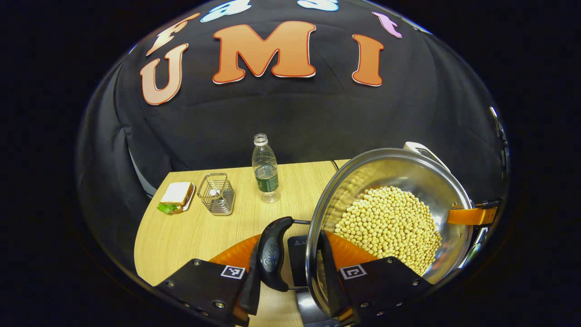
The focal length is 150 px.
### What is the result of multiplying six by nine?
Six multiplied by nine is fifty-four.

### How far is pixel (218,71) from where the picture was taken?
15.0 in

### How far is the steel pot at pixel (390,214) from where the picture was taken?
6.6 in

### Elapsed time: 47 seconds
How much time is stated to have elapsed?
47 seconds

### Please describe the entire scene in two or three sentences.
A wide-angle view shows a light wooden table holding a clear bottle, a small wire basket and an item resembling a sandwich. On the right is a metal pan filled with small, round, pale yellow beans, with the gripper's fingers in the foreground. Behind the table hangs a dark cloth bearing coloured letters, including a large "UMI".

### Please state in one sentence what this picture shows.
The picture shows a gripper at a light wooden table with a shiny metal pan full of small, round, pale yellow beans, in front of a dark backdrop with letters on it.

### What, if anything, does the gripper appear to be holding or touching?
Apparently the pan's black handle

